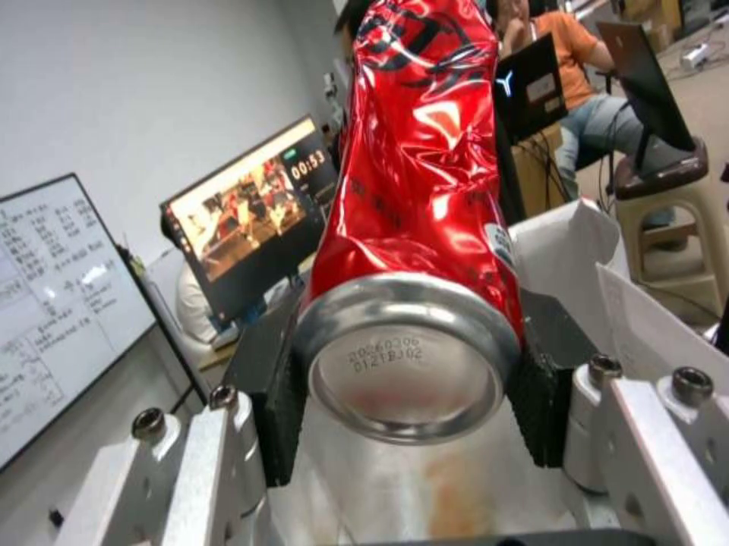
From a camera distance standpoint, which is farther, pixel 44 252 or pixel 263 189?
pixel 44 252

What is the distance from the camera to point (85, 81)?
8.698 ft

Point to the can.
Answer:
(418,189)

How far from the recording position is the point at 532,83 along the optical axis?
52.19 inches

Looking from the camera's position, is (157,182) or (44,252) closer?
(44,252)

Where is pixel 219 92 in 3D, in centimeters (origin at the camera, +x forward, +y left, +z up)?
(394.5, 153.0, 146.7)

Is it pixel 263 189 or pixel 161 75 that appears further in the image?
pixel 161 75

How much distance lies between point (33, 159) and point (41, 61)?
0.559 metres

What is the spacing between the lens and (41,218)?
2148mm

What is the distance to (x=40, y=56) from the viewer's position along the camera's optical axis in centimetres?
241.9

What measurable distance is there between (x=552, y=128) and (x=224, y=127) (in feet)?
11.082

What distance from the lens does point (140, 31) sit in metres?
3.203

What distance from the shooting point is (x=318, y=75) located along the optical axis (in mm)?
5402

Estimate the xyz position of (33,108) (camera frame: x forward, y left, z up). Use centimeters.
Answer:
(231.3, 205.8, 78.8)

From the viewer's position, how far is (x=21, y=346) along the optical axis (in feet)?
6.211

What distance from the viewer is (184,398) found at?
297.8 centimetres

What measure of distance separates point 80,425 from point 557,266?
2.772m

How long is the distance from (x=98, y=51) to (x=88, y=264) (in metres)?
1.338
